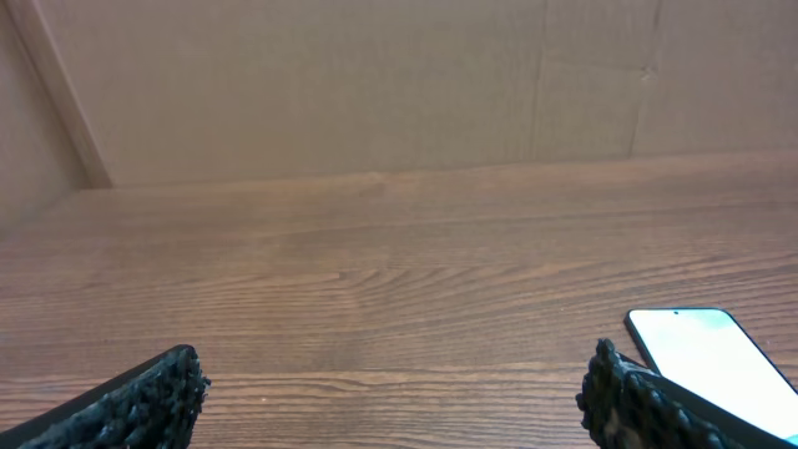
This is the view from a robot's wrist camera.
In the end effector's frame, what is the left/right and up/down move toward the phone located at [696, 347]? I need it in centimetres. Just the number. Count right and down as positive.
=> [21.0, 13.0]
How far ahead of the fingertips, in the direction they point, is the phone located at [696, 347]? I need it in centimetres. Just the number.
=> 14.6
